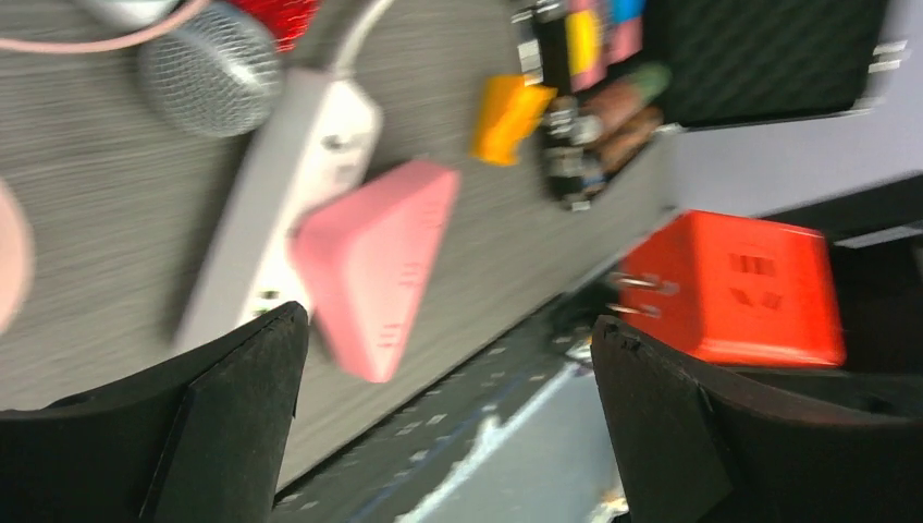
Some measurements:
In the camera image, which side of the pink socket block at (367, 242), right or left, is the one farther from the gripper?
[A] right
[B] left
[B]
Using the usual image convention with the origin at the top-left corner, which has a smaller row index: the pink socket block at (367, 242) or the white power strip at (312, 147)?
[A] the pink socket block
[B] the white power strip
[B]
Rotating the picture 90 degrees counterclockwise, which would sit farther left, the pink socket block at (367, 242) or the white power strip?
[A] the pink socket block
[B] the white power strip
[B]
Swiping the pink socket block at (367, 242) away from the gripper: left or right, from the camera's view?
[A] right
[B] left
[B]
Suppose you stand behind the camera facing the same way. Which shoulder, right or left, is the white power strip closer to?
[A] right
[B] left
[B]
